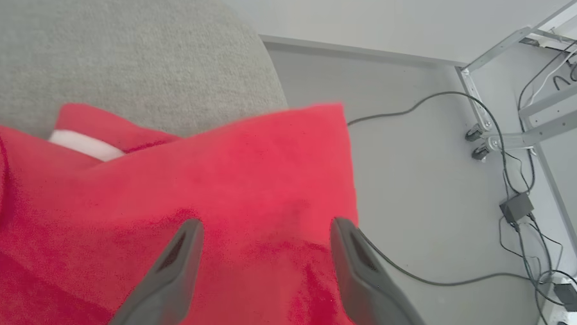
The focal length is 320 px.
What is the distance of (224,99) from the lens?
0.28 meters

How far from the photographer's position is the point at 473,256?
846mm

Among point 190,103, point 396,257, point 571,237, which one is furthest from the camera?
point 571,237

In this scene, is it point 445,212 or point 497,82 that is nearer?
point 445,212

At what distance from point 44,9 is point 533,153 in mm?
1318

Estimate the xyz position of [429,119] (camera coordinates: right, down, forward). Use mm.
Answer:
(405, -125, 956)

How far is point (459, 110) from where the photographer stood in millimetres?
1032

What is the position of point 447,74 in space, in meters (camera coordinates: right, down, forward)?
(0.512, -0.285, 1.072)

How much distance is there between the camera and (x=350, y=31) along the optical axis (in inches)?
29.76

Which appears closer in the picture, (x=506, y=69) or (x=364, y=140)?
(x=364, y=140)

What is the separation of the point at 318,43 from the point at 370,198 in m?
0.39

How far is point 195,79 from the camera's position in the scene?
270mm

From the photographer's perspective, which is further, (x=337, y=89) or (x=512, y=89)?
(x=512, y=89)

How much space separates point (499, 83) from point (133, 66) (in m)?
1.27

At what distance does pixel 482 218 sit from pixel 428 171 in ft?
0.68

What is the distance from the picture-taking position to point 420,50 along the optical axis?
0.91 metres

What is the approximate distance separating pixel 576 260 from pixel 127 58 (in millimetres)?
1312

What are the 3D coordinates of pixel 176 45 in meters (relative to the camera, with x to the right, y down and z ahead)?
(-0.101, -0.105, 0.277)

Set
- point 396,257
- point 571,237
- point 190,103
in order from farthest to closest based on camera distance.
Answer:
point 571,237, point 396,257, point 190,103

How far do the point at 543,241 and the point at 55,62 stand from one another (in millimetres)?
1245

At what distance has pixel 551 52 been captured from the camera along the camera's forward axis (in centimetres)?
142.6

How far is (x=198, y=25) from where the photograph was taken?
30.7cm

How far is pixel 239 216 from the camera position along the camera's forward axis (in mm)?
161
